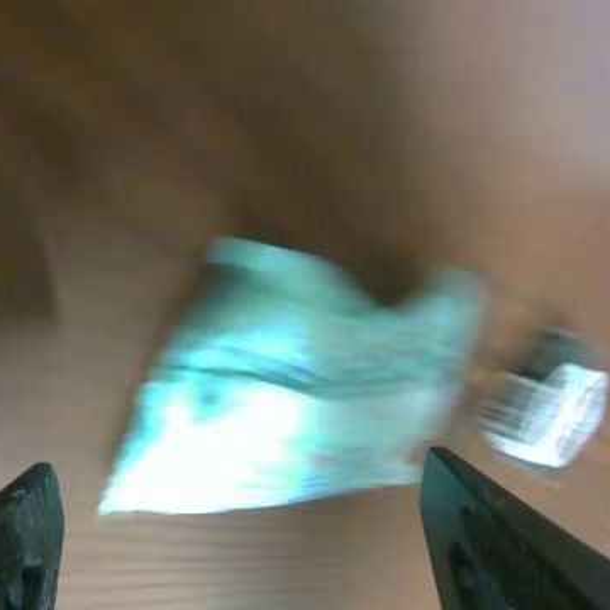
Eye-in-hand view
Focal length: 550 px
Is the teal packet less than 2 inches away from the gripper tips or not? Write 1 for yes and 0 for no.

0

